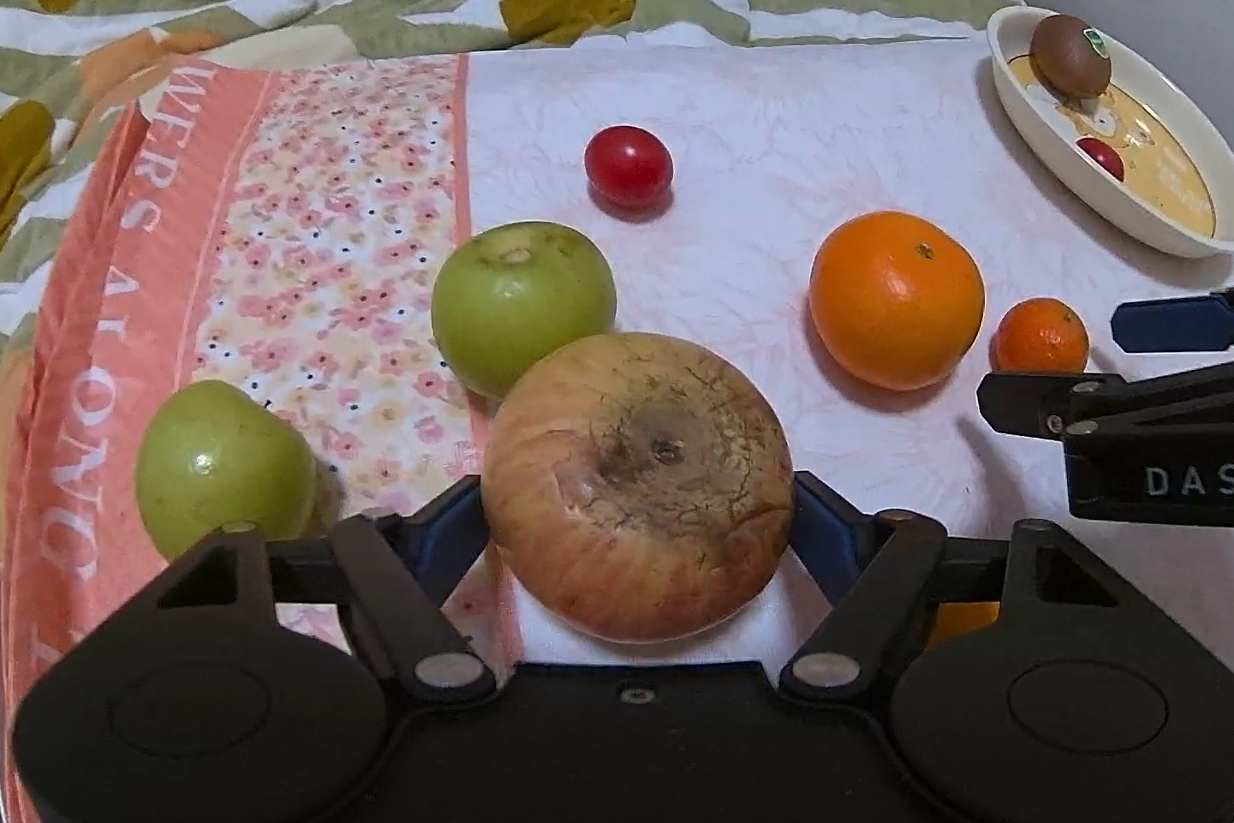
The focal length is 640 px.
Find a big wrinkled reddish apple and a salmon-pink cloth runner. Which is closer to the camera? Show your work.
Big wrinkled reddish apple: pixel (637, 469), depth ≈ 11.9 cm
Salmon-pink cloth runner: pixel (261, 237), depth ≈ 22.1 cm
Compare the depths: 11.9 < 22.1
Closer: big wrinkled reddish apple
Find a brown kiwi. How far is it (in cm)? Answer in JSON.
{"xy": [1070, 56], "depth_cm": 28.0}
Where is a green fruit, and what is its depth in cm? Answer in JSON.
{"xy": [214, 462], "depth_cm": 13.2}
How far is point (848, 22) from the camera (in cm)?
67.6
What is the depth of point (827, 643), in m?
0.07
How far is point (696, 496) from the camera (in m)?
0.12
